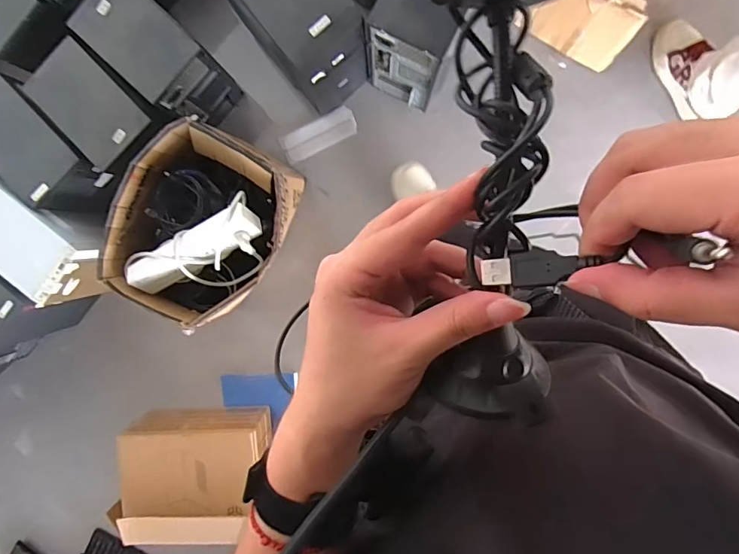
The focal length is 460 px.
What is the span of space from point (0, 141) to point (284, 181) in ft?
2.256

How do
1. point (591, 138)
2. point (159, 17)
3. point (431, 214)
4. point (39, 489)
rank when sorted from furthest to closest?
1. point (39, 489)
2. point (591, 138)
3. point (159, 17)
4. point (431, 214)

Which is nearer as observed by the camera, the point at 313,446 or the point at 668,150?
the point at 668,150

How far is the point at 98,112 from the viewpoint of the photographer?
3.311 feet

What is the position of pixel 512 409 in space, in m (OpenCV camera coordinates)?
(0.067, 0.062, 0.227)

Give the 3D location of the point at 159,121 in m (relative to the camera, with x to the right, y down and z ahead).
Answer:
(-0.491, -0.363, 1.029)

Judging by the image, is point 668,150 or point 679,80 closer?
point 668,150

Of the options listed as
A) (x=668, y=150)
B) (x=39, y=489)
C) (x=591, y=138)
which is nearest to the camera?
(x=668, y=150)

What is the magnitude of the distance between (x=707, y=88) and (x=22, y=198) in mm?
1692

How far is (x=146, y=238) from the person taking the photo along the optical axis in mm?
1079

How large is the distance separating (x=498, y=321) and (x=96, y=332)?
1.689 metres

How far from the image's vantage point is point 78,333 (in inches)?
59.88

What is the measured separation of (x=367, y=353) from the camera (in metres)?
0.220

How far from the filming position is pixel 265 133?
1.389 metres

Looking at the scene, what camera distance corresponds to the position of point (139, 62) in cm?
100.7

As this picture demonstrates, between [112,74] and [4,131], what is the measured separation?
30.4cm

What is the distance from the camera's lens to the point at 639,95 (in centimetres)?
131.4

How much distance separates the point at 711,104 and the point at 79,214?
161.6 cm

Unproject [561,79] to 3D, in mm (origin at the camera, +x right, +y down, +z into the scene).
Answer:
(550, -572, 1342)

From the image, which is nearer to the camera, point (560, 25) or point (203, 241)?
point (203, 241)

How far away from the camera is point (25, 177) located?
1045mm

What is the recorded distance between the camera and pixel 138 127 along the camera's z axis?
1.014 meters

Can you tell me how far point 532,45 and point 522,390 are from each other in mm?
1304
